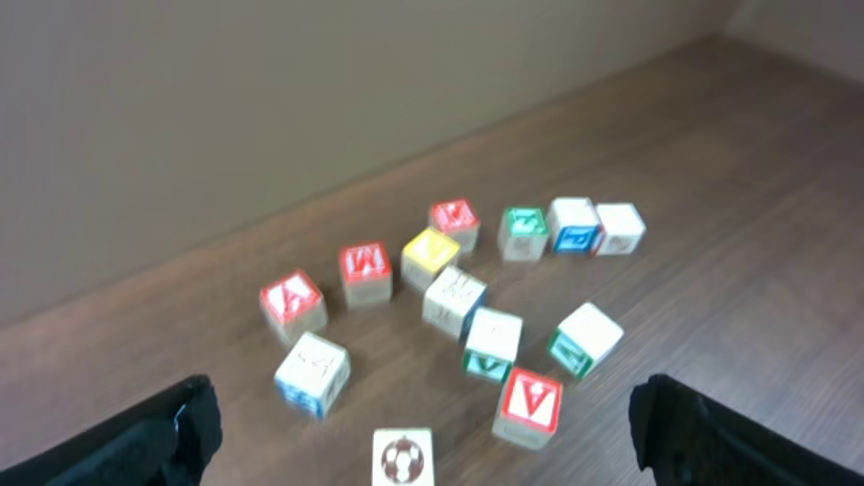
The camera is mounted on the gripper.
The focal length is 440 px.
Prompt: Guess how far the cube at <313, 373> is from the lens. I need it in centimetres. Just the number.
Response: 24.3

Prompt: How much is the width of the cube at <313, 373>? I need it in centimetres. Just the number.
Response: 3.6

